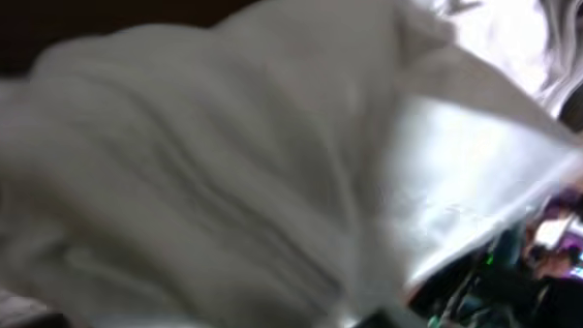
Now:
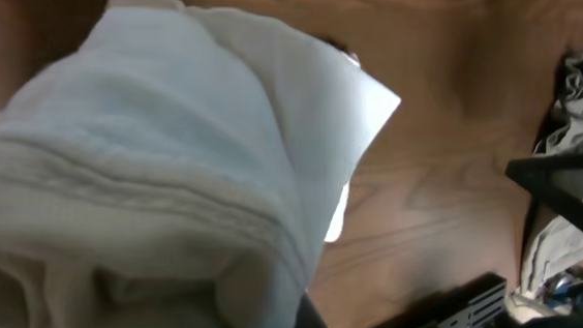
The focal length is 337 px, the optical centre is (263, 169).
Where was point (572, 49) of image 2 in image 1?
out of view
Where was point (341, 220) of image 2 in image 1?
[468, 163]
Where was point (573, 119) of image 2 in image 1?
out of view
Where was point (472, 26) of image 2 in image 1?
out of view
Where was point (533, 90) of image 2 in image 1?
out of view
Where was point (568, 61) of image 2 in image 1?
out of view
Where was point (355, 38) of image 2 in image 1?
out of view
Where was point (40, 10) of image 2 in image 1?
out of view
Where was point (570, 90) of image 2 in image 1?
out of view
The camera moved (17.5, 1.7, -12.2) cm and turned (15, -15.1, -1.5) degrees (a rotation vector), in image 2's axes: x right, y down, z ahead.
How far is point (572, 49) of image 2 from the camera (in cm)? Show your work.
Same point in image 1: out of view, so can't triangulate
Depth ≈ 51.1 cm
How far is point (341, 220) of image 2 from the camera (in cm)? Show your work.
Same point in image 1: (468, 163)
Lens distortion: small
With the camera's turn undone = (468, 163) rotated by (-15, 15.1, 1.5) degrees = (628, 272)
Shift in x = 628 − 341 = 287 px
Pixels from centre = 628 − 263 = 365 px
Depth = (focal length × move right − pixels from centre × move ahead) ÷ shift = (337 × 17.5 − 365 × (-12.2)) ÷ 287 = (5897.5 − (-4453)) ÷ 287 = 10350.5 ÷ 287 = 36.1 cm
